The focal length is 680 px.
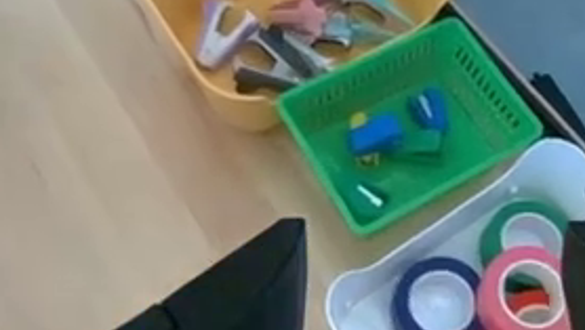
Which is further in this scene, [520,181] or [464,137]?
[464,137]

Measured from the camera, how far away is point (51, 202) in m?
0.501

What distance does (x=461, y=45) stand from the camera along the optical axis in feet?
1.622

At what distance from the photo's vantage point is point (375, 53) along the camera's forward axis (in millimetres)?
480

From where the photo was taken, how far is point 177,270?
1.572 ft

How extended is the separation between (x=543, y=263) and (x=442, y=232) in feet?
0.223

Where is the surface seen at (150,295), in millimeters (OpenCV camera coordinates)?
(-92, 86, 472)

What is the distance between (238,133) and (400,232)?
142 millimetres

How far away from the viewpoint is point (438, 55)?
1.664ft

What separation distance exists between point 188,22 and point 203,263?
18.8cm

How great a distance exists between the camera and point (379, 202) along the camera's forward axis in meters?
0.484

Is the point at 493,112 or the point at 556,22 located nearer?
the point at 493,112

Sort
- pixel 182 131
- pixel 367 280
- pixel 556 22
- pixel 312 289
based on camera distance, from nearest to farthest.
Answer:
pixel 367 280 → pixel 312 289 → pixel 182 131 → pixel 556 22

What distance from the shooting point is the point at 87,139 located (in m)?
0.521

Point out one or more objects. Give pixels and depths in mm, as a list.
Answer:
- staple removers (287, 24): 530 mm
- tape (487, 316): 416 mm
- staplers (392, 135): 474 mm

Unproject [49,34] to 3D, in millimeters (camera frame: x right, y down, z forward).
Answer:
(-189, -104, 561)

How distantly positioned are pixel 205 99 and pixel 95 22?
0.379 feet

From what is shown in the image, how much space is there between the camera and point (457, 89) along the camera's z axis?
0.514 metres
